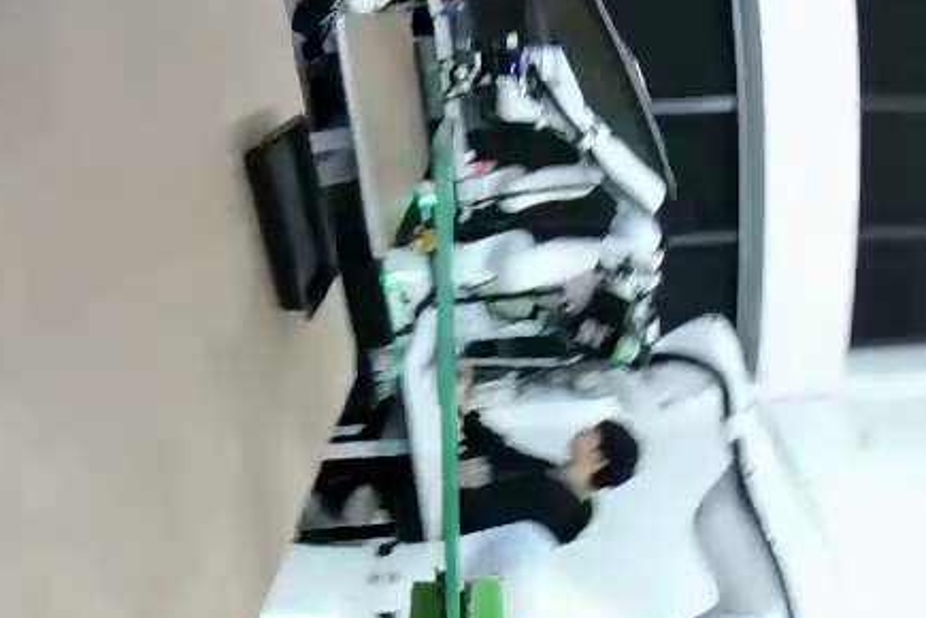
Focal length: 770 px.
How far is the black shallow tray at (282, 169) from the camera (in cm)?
77.8
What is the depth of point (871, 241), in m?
4.626
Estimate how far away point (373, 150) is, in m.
1.845
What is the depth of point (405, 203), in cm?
222.2
